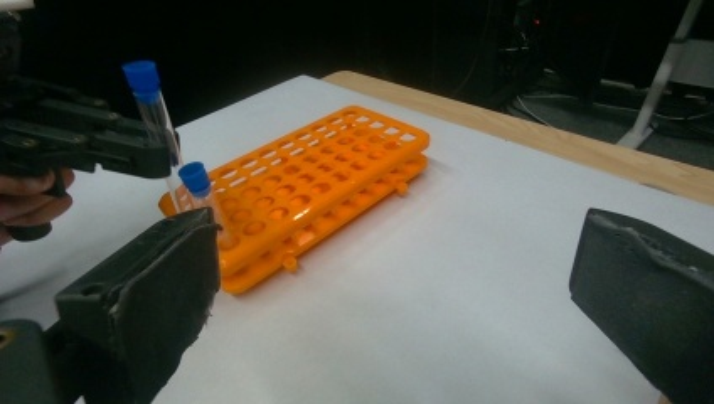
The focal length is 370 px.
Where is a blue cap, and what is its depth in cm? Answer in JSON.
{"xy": [192, 172], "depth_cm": 23.0}
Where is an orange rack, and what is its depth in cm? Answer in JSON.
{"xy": [300, 186], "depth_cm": 32.0}
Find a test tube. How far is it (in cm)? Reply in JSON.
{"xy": [140, 71], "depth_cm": 19.8}
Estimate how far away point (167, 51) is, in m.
0.961
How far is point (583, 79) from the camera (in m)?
1.544
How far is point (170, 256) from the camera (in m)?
0.067
